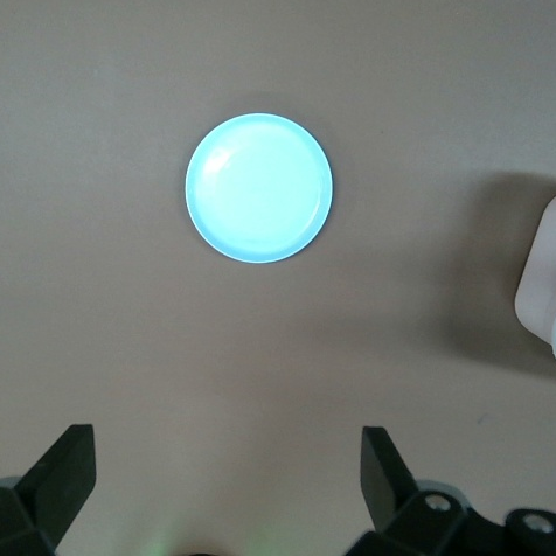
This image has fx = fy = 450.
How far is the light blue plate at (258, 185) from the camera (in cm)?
55.9
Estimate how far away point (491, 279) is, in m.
0.599
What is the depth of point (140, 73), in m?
0.564
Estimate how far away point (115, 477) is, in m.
0.674
